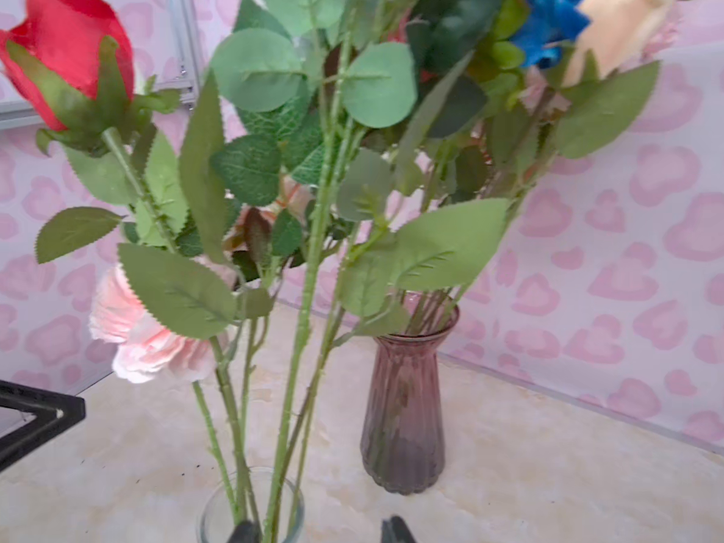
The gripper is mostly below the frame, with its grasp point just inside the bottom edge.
Prompt: In the wrist view, how should the gripper be shifted to sit in line with the red rose near x=71, y=19?
Response: Left by 10.0 centimeters; up by 11.1 centimeters

Prompt: Sideways move to line up with the ribbed purple vase near x=404, y=456, please.
Response: Right by 10.0 centimeters

Prompt: how much left or right till im lined up with the pink-white flower near x=152, y=349
Response: Left by 7.4 centimeters

Prompt: Going 20 centimeters along the direction the fingers point: short of the pink-white flower near x=152, y=349 still?
Response: No

Prompt: What is the depth gap between the gripper fingertips and the red rose near x=71, y=19, along the approach direction only?
Response: Around 14.1 centimeters

Prompt: if the hand moves 20 centimeters straight ahead, does it still fall short of the ribbed purple vase near x=404, y=456
Response: Yes

